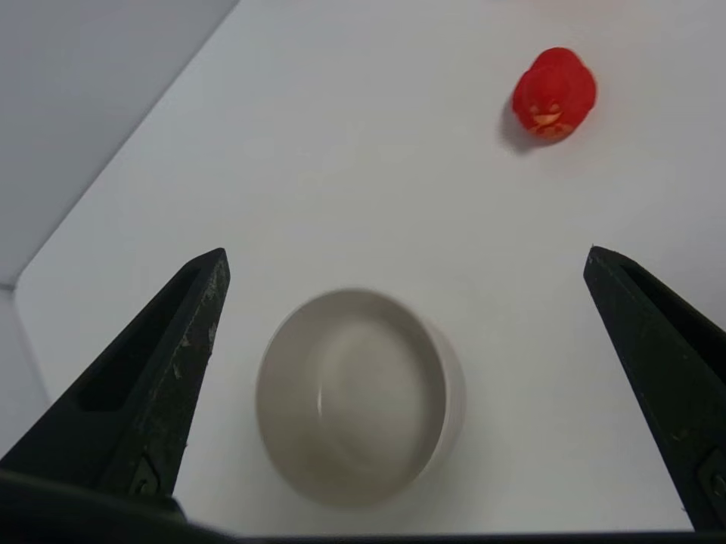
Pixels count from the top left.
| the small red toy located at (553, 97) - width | 4 cm |
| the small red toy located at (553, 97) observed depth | 26 cm |
